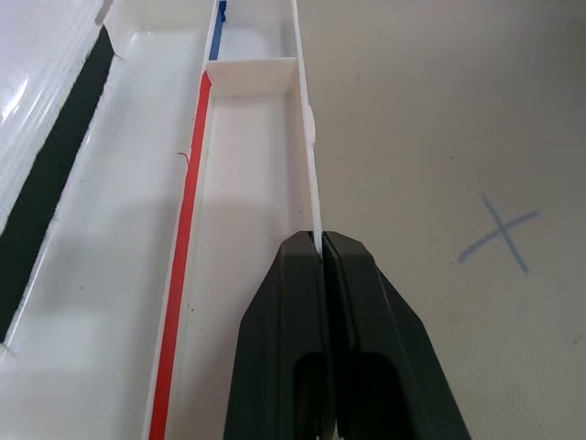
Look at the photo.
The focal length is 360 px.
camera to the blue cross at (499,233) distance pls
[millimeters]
I'd estimate 112 millimeters.

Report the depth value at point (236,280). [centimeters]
I'd say 10.5 centimeters.

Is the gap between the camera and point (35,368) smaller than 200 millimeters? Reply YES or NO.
YES

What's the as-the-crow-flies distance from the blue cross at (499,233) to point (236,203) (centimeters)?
About 8.5 centimeters.

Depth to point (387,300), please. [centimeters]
That's 6.7 centimeters.

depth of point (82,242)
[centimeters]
It's 11.4 centimeters away.

